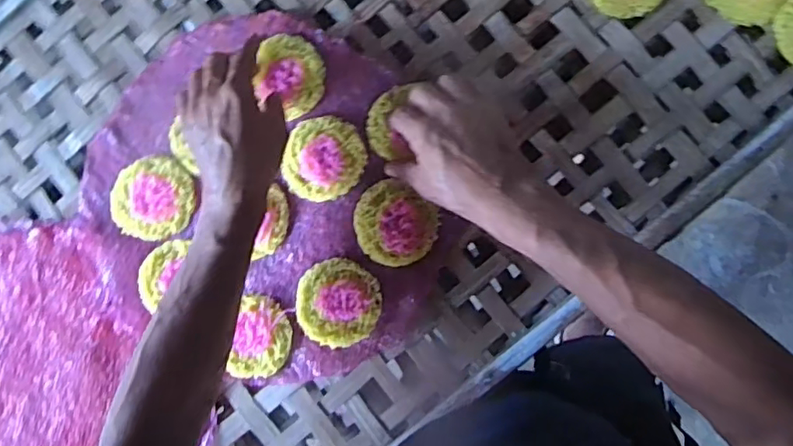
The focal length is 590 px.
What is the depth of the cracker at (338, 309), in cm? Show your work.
Endpoints: (338, 257), (338, 348)
Real size ~ 8.4 cm
Apparent size = 348 - 257 = 91 px
Depth = focal length * real size / apparent size = 590 * 8.4 / 91 = 54.5 cm
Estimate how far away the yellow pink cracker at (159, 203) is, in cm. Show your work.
Endpoints: (109, 199), (197, 199)
Real size ~ 8.6 cm
Apparent size = 197 - 109 = 88 px
Depth = focal length * real size / apparent size = 590 * 8.6 / 88 = 57.7 cm
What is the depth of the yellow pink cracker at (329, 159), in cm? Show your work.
Endpoints: (282, 159), (367, 159)
Real size ~ 8.0 cm
Apparent size = 367 - 282 = 85 px
Depth = focal length * real size / apparent size = 590 * 8.0 / 85 = 55.5 cm
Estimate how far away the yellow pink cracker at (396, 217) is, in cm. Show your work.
Endpoints: (393, 179), (393, 267)
Real size ~ 8.1 cm
Apparent size = 267 - 179 = 88 px
Depth = focal length * real size / apparent size = 590 * 8.1 / 88 = 54.3 cm
